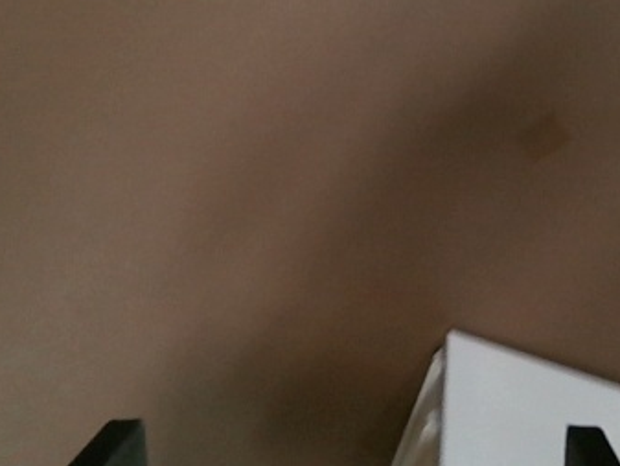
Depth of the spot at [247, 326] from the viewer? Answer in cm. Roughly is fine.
That's 54 centimetres.
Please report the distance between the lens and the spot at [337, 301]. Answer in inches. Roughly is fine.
20 inches or so.
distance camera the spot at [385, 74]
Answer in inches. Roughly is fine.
Somewhere near 18 inches.
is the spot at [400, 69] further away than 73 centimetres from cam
No.
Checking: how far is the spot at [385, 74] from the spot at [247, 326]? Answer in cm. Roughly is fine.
About 21 centimetres.
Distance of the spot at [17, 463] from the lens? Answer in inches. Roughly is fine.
It's about 25 inches away.
